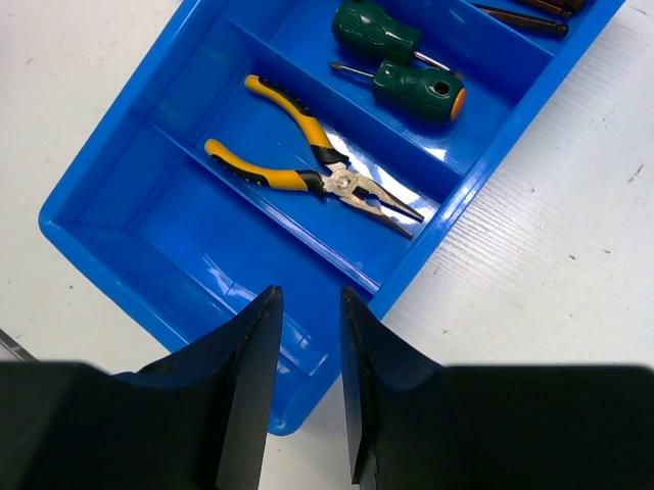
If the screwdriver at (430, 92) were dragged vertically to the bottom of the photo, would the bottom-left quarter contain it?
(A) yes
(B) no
B
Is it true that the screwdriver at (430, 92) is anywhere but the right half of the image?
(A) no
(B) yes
A
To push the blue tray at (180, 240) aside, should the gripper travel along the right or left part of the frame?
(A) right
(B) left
B
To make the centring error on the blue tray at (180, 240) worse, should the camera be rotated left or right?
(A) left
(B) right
B
